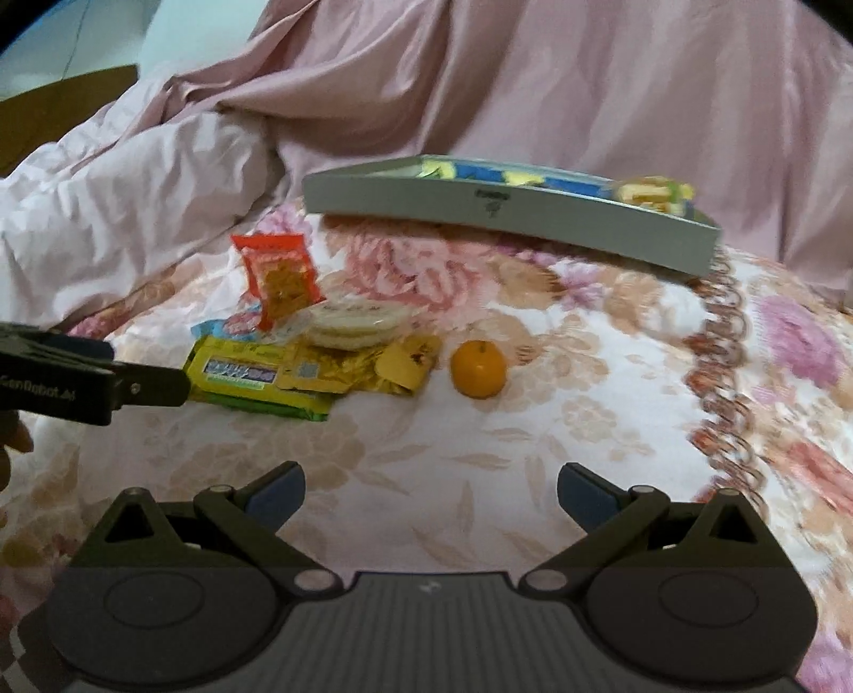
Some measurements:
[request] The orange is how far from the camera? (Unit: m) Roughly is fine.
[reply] 0.23 m.
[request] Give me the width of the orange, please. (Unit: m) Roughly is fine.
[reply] 0.03 m.
